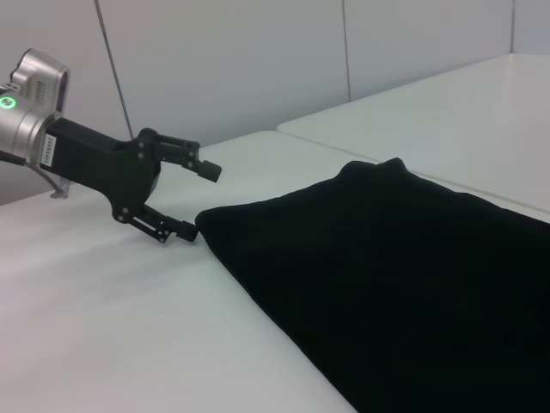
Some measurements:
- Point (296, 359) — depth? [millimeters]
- 329 mm
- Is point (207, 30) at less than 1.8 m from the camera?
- yes
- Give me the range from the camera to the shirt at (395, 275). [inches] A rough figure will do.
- 16 in
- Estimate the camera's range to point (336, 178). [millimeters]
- 589 mm
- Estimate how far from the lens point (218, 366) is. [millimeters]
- 333 mm
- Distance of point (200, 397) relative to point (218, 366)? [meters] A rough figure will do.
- 0.03 m
